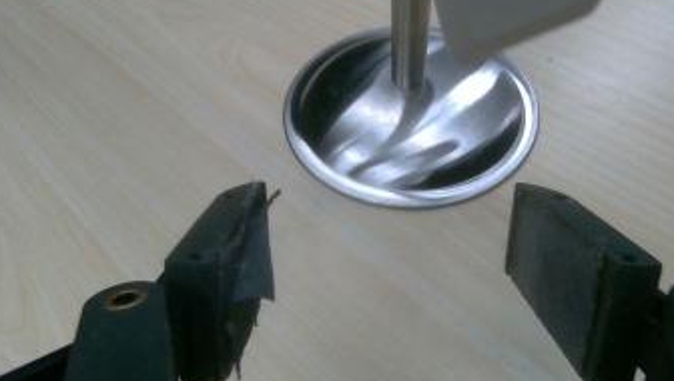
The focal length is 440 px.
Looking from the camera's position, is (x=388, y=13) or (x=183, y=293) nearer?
(x=183, y=293)

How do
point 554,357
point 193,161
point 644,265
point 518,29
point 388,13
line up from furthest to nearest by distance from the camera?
point 388,13, point 193,161, point 554,357, point 518,29, point 644,265

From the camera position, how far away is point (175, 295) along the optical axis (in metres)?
0.069

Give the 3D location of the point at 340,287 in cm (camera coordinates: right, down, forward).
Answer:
(0.2, 4.4, 20.0)

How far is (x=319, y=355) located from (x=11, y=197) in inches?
7.66

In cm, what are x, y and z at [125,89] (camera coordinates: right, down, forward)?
(-13.9, -6.7, 28.8)

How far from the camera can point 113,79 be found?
0.294m

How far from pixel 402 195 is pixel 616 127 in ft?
0.429

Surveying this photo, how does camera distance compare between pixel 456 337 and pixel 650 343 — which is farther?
pixel 456 337

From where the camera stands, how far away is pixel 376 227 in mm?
216

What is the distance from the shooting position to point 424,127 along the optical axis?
0.799ft

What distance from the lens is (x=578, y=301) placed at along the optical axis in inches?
2.95

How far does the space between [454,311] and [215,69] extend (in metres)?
0.214

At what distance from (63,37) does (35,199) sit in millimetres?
149

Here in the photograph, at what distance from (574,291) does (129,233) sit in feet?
0.690

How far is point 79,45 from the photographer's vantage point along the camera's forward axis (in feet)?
1.043

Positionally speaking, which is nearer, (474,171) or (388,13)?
(474,171)

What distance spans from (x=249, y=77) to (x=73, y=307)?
0.539 feet

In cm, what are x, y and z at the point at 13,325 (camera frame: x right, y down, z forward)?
(-14.8, 6.2, 20.3)

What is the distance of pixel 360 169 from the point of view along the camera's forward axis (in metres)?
0.233

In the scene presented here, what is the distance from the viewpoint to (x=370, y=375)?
0.584 feet

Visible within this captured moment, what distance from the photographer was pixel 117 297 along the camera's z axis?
0.066 metres

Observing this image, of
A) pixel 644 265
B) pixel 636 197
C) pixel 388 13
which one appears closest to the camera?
pixel 644 265
